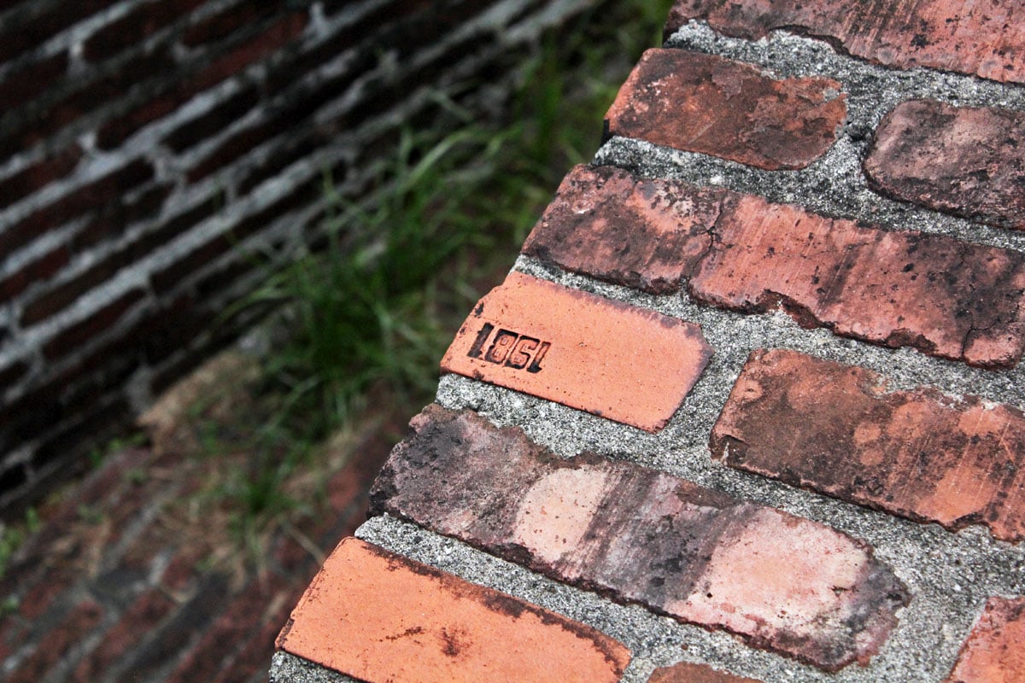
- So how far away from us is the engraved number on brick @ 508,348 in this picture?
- 0.639 m
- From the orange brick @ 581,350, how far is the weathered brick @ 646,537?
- 0.083 m
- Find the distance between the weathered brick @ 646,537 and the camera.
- 0.588 m
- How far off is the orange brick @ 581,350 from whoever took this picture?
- 0.629 m
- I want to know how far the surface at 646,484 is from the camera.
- 0.599 m
